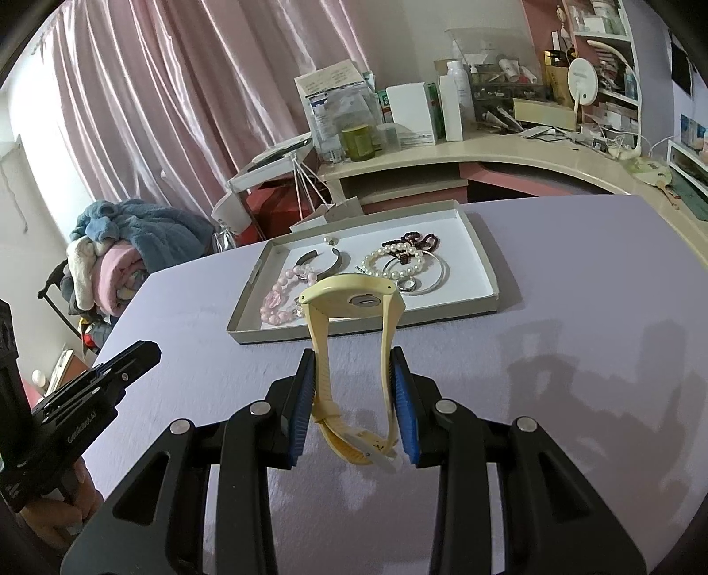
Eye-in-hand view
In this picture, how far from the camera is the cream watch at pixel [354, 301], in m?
About 0.128 m
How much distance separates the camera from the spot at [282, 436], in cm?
About 6.8 cm
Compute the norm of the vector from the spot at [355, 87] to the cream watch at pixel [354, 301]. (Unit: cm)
About 75.6 cm
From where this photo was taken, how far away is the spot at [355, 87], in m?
About 0.622 m
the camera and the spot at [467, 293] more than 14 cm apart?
Yes
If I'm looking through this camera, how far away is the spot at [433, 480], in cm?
About 15.5 cm
